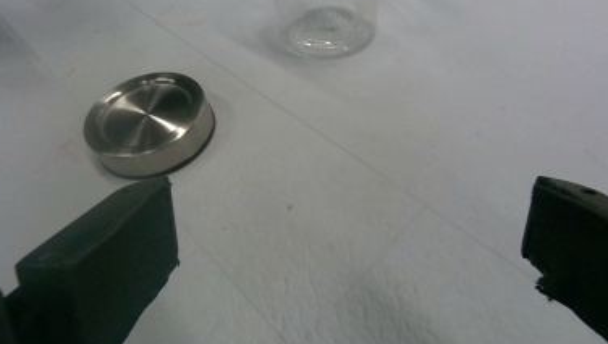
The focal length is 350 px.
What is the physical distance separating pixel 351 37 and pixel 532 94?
0.431 ft

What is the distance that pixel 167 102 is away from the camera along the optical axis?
0.214m

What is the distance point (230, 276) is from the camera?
164mm

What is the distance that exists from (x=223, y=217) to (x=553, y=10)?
0.296m

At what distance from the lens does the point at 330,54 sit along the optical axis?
0.849 ft

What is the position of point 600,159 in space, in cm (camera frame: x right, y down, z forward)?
(15.9, -0.7, 18.1)

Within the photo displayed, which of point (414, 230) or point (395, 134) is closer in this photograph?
point (414, 230)

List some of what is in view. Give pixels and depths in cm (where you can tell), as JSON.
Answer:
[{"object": "lid", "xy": [149, 134], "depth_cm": 19.8}, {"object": "glass jar", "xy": [324, 15]}]

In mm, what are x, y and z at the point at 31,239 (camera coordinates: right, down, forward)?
(-141, 35, 187)

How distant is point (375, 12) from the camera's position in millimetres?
280

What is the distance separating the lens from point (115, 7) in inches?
13.03

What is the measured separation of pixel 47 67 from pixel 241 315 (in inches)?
10.33

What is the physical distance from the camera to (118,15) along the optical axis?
32.1 centimetres

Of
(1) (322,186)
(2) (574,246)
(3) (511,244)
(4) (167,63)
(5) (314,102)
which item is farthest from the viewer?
(4) (167,63)

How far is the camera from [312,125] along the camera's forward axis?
21.7 centimetres

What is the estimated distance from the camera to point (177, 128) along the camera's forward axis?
198 millimetres

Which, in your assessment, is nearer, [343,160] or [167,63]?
[343,160]
